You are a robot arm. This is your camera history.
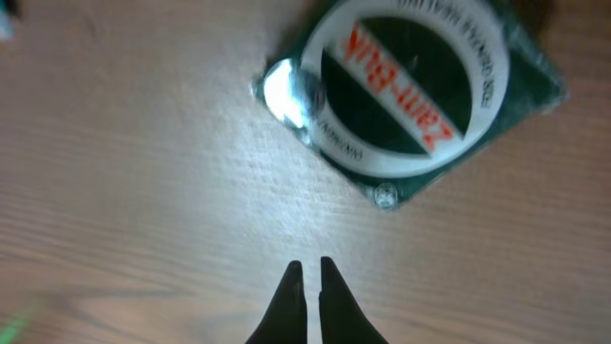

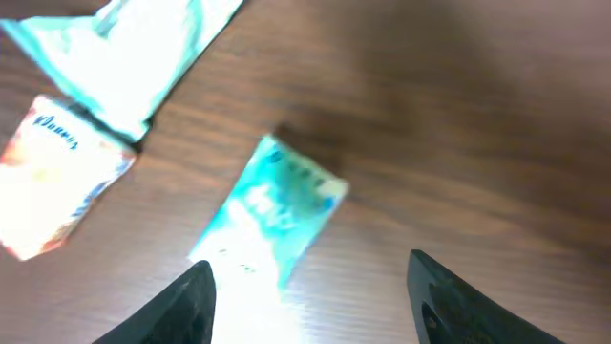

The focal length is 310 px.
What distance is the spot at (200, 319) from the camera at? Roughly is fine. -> Approximately 85mm.
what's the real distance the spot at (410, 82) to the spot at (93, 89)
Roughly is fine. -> Approximately 182mm.
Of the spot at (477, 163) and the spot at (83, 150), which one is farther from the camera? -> The spot at (477, 163).
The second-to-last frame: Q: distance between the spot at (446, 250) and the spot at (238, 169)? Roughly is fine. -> Approximately 104mm.
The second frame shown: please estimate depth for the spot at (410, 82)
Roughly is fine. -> Approximately 193mm.
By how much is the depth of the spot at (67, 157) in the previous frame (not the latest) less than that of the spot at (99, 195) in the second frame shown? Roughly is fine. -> 41mm.
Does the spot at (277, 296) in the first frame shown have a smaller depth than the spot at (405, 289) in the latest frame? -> Yes.
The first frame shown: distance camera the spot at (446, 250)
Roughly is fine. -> Approximately 146mm.
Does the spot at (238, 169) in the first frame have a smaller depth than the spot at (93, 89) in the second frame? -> Yes.
